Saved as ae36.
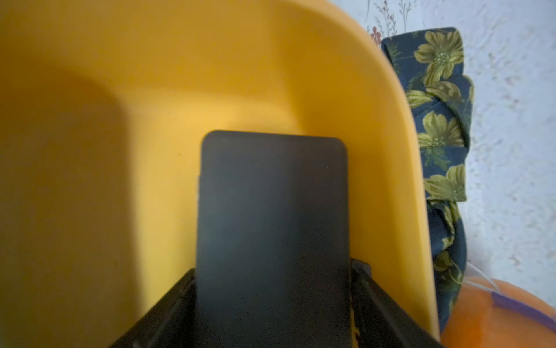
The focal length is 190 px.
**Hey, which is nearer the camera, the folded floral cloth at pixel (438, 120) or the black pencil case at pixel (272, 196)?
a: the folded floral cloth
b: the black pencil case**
b

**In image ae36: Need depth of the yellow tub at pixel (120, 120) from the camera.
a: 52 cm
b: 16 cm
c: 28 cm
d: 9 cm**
d

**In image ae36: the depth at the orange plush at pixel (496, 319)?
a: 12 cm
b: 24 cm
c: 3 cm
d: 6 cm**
a

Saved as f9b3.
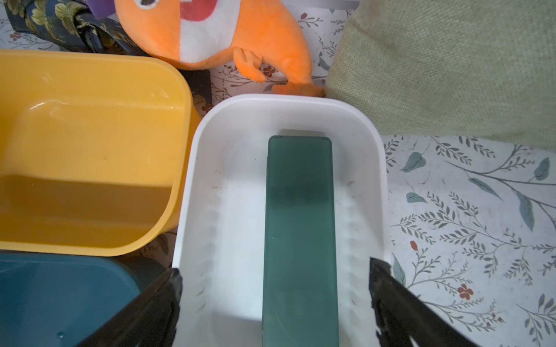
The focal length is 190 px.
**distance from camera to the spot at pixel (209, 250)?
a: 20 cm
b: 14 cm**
a

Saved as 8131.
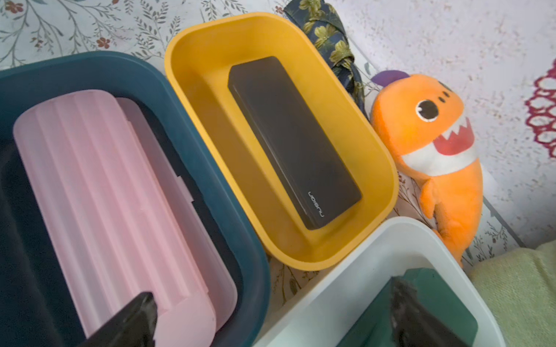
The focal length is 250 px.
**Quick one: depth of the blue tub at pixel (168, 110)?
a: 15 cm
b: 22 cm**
b

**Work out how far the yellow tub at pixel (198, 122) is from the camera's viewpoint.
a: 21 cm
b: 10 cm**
a

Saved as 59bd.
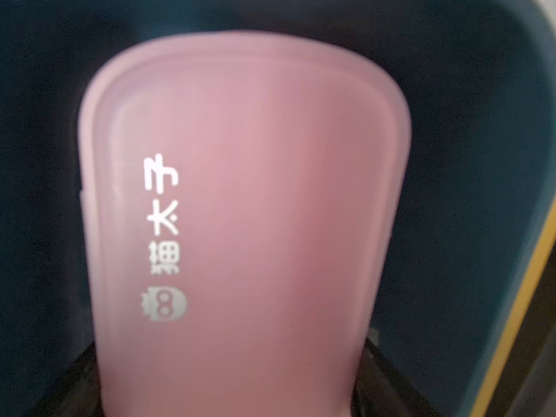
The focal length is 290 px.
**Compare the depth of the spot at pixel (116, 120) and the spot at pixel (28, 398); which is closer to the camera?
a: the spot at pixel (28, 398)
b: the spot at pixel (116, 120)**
b

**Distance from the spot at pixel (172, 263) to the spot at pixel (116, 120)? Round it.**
3 cm

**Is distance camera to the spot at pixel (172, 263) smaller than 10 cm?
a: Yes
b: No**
a

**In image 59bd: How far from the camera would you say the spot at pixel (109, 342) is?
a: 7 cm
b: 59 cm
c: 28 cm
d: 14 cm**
a

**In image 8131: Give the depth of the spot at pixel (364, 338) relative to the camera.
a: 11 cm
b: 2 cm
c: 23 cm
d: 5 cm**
c

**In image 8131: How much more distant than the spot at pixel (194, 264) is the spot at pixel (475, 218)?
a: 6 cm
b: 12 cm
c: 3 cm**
b

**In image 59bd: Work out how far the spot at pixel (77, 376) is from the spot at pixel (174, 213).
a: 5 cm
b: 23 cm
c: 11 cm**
a

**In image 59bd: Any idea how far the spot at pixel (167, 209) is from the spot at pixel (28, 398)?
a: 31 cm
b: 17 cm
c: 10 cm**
c

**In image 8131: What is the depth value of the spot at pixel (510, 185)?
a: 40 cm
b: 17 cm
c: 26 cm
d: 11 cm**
a

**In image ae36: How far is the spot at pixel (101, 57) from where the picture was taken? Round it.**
7 cm

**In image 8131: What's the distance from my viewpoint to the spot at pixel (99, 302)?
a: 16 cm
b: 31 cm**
a

